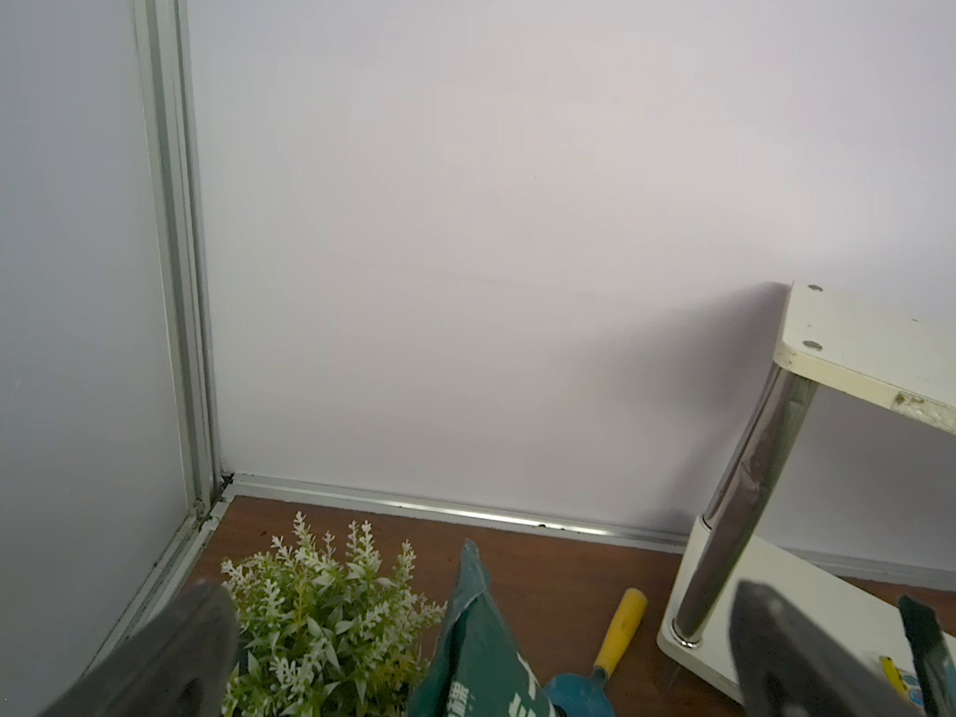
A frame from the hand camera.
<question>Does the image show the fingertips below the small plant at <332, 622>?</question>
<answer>No.</answer>
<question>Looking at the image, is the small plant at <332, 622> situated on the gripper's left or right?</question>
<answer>Left, no doubt.</answer>
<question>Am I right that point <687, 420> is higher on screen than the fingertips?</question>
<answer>Yes.</answer>
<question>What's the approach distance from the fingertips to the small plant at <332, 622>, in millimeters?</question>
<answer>About 128 millimeters.</answer>
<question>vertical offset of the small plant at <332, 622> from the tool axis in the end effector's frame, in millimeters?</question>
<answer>The gripper should go 217 millimeters down.</answer>
